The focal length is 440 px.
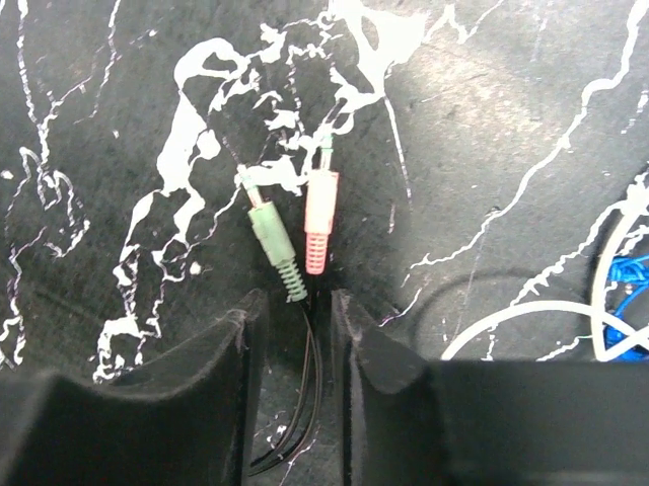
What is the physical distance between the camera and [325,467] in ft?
0.580

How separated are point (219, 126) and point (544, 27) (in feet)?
0.320

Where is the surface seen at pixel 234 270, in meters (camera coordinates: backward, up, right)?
(-0.153, -0.010, -0.031)

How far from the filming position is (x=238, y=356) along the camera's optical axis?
92 millimetres

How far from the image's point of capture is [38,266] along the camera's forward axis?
0.160 m

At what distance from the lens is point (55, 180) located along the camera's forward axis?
14.9cm

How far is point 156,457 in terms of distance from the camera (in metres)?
0.054

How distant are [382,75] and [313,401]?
118mm

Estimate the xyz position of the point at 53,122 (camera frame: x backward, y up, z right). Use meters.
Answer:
(-0.143, 0.040, -0.089)

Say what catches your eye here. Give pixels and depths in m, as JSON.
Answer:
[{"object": "pink plug", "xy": [318, 228], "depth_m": 0.141}, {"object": "green plug", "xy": [275, 248], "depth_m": 0.144}]

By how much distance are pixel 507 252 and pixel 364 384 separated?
92 mm

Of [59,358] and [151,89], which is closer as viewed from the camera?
[151,89]

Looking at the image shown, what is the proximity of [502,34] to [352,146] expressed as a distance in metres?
0.051

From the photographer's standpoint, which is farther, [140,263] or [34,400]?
[140,263]

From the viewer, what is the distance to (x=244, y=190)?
0.471ft

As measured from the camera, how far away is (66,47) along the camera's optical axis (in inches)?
5.30

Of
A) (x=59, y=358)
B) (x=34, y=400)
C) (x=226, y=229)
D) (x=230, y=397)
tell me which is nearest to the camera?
(x=34, y=400)

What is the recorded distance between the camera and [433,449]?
0.119 ft
